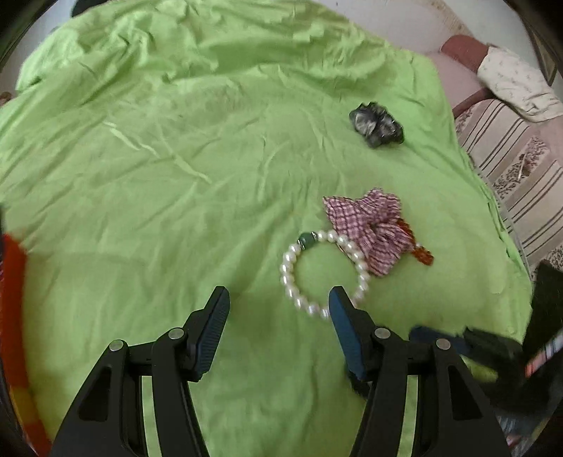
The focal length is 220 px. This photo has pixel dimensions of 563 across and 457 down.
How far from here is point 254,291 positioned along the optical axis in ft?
0.435

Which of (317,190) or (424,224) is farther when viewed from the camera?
(424,224)

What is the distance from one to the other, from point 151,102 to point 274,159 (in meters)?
0.189

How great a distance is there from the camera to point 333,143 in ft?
0.845

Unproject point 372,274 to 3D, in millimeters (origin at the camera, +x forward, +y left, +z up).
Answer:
(167, -77, -33)

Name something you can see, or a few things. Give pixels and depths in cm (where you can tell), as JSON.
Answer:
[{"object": "red-checked scrunchie", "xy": [369, 226], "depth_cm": 17.7}, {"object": "dark grey scrunchie", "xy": [377, 121], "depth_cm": 28.6}, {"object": "pearl bracelet", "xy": [325, 272]}, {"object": "bedspread", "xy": [158, 176], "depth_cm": 15.4}]

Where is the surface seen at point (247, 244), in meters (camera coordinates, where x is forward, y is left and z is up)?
(0.148, 0.022, -0.006)

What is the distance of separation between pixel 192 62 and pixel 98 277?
1.086 ft

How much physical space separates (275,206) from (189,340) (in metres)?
0.122

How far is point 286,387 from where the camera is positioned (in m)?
0.106

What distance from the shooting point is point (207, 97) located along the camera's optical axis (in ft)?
0.728

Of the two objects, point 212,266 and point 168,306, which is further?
point 212,266

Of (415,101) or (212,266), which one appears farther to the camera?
(415,101)

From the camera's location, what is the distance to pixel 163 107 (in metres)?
0.200

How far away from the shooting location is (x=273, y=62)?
0.899 feet

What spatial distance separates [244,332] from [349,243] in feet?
0.336

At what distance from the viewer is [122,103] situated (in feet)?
0.643

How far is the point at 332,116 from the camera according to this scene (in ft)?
1.007
